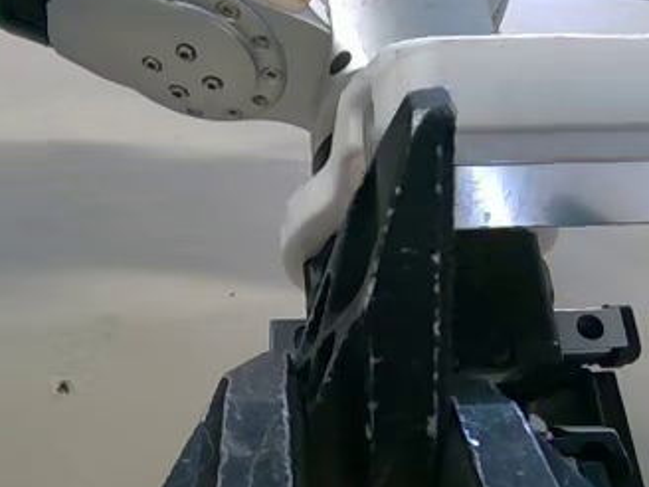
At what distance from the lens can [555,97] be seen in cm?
10.5

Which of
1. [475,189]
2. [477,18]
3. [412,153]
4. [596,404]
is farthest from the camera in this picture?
[477,18]

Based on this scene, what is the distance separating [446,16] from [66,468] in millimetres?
141

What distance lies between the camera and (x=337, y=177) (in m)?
0.139

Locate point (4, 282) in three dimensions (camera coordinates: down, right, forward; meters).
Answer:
(0.012, -0.095, 0.228)

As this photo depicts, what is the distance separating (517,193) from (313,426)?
0.049 metres

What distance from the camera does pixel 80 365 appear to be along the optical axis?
0.672 feet

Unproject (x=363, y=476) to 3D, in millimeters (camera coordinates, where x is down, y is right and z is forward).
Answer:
(23, 4, 75)

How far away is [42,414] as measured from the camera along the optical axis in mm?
192

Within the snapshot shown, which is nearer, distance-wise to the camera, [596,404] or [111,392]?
[596,404]

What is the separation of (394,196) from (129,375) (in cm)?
14.8

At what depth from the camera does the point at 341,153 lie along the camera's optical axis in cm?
13.8

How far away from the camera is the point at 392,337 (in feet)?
0.234

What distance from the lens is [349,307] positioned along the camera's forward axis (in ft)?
0.259

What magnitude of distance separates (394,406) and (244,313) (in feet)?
0.506

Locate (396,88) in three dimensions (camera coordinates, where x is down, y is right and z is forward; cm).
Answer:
(-2.2, 1.0, 11.2)

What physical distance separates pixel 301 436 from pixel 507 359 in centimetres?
7.9

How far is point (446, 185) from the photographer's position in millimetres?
72

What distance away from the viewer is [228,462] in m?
0.067

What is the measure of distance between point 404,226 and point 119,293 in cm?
16.9

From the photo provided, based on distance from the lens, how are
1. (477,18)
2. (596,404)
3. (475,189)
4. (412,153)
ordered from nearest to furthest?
(412,153), (475,189), (596,404), (477,18)

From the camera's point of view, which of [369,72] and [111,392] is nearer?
[369,72]
